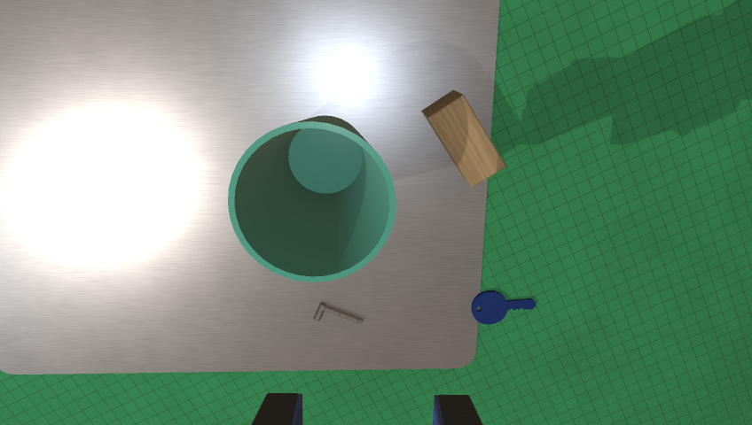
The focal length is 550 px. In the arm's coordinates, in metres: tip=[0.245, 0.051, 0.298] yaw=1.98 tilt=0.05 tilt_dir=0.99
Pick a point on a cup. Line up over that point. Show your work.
Cup: at (312, 200)
Where the gripper would land: (361, 214)
Error right in the image ~ -0.031 m
Error up in the image ~ 0.016 m
Image right, in the arm's axes = (cos(yaw), sin(yaw)) = (cos(1.98), sin(1.98)) = (-0.398, 0.917)
Image up, in the arm's axes = (-sin(yaw), cos(yaw)) = (-0.917, -0.398)
Move = error right * image right + error up * image up = -0.031 * (-0.398, 0.917) + 0.016 * (-0.917, -0.398) = (-0.002, -0.035) m
Target = tip + move = (0.245, 0.051) + (-0.002, -0.035) = (0.243, 0.016) m
Distance to move = sqrt((-0.002)**2 + (-0.035)**2) = 0.035 m
Lined up before the move (within 0.02 m)? 0.035 >= 0.02, so no
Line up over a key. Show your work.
Key: at (497, 306)
Where the gripper would land: (361, 214)
Error right in the image ~ 0.099 m
Error up in the image ~ -0.068 m
Image right, in the arm's axes = (cos(yaw), sin(yaw)) = (cos(1.98), sin(1.98)) = (-0.398, 0.917)
Image up, in the arm's axes = (-sin(yaw), cos(yaw)) = (-0.917, -0.398)
Move = error right * image right + error up * image up = 0.099 * (-0.398, 0.917) + (-0.068) * (-0.917, -0.398) = (0.023, 0.118) m
Target = tip + move = (0.245, 0.051) + (0.023, 0.118) = (0.268, 0.169) m
Distance to move = sqrt(0.023**2 + 0.118**2) = 0.120 m
Lined up before the move (within 0.02 m)? 0.120 >= 0.02, so no
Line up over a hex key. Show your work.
Hex key: at (336, 312)
Where the gripper would land: (361, 214)
Error right in the image ~ -0.017 m
Error up in the image ~ -0.072 m
Image right, in the arm's axes = (cos(yaw), sin(yaw)) = (cos(1.98), sin(1.98)) = (-0.398, 0.917)
Image up, in the arm's axes = (-sin(yaw), cos(yaw)) = (-0.917, -0.398)
Move = error right * image right + error up * image up = -0.017 * (-0.398, 0.917) + (-0.072) * (-0.917, -0.398) = (0.073, 0.013) m
Target = tip + move = (0.245, 0.051) + (0.073, 0.013) = (0.318, 0.064) m
Distance to move = sqrt(0.073**2 + 0.013**2) = 0.074 m
Lined up before the move (within 0.02 m)? 0.074 >= 0.02, so no
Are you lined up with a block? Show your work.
Block: at (464, 137)
Where the gripper would land: (361, 214)
Error right in the image ~ 0.061 m
Error up in the image ~ 0.060 m
Image right, in the arm's axes = (cos(yaw), sin(yaw)) = (cos(1.98), sin(1.98)) = (-0.398, 0.917)
Image up, in the arm's axes = (-sin(yaw), cos(yaw)) = (-0.917, -0.398)
Move = error right * image right + error up * image up = 0.061 * (-0.398, 0.917) + 0.060 * (-0.917, -0.398) = (-0.079, 0.032) m
Target = tip + move = (0.245, 0.051) + (-0.079, 0.032) = (0.166, 0.083) m
Distance to move = sqrt((-0.079)**2 + 0.032**2) = 0.085 m
Lined up (within 0.02 m)? 0.085 >= 0.02, so no
